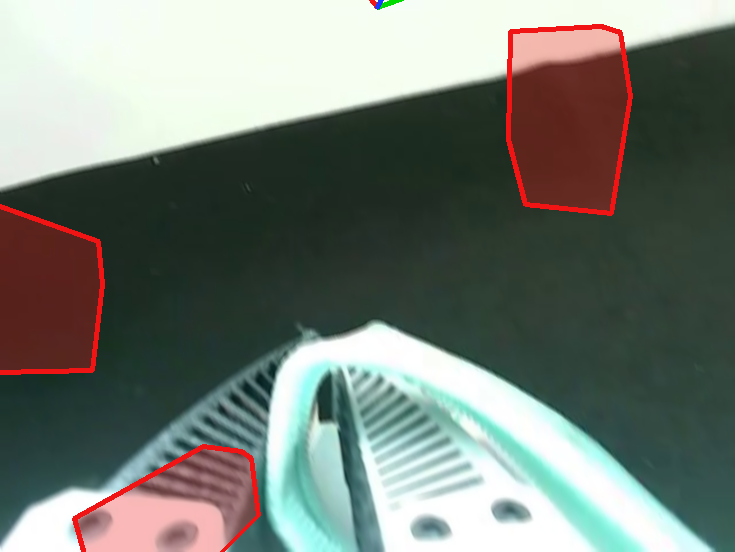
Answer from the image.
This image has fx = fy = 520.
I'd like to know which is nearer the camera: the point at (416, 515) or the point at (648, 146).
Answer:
point at (416, 515)
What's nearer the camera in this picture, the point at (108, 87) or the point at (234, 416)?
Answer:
point at (234, 416)
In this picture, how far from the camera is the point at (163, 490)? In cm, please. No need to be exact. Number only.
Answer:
8
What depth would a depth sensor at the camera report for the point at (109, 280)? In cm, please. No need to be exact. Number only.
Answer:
27
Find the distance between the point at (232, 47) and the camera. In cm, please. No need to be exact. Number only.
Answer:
30
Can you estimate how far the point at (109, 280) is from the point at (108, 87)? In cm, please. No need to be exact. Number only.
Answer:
12
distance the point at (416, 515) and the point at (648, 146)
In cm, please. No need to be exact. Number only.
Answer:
27
